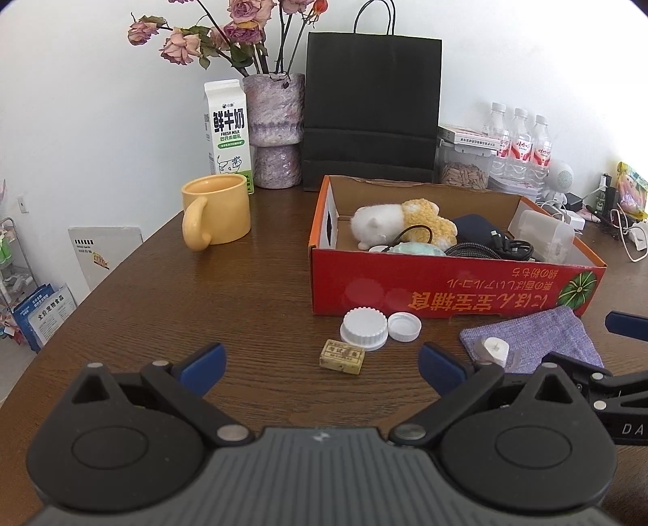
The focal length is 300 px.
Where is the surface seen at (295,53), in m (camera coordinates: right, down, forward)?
(-0.057, -0.469, 0.530)

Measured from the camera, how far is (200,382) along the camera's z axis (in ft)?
0.34

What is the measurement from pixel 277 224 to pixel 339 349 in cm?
27.8

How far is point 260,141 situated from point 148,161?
41.5 centimetres

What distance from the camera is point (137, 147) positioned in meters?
0.69

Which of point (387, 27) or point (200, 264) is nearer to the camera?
point (200, 264)

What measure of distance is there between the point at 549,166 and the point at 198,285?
770 mm

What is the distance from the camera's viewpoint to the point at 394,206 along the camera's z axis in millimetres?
377

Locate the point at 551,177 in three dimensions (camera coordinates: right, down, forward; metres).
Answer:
(0.551, -0.223, 0.549)

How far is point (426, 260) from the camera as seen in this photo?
0.764ft

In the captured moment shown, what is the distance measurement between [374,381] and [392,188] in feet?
0.99

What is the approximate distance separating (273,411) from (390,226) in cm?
25.7

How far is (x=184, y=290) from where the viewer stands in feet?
1.02

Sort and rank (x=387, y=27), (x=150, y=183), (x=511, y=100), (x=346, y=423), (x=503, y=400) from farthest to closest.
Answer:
1. (x=150, y=183)
2. (x=511, y=100)
3. (x=387, y=27)
4. (x=346, y=423)
5. (x=503, y=400)

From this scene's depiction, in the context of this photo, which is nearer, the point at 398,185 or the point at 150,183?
the point at 398,185

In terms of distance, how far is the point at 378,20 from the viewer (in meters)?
0.47

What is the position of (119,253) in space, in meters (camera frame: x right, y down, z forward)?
(-0.709, -0.061, 0.887)

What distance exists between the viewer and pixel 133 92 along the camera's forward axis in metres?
0.61

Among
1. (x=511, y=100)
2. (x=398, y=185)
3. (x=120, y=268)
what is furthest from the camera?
(x=511, y=100)

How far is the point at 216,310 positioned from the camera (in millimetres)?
284

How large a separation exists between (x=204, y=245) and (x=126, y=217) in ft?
2.21

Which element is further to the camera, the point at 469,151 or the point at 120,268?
the point at 469,151

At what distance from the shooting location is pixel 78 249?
914 millimetres
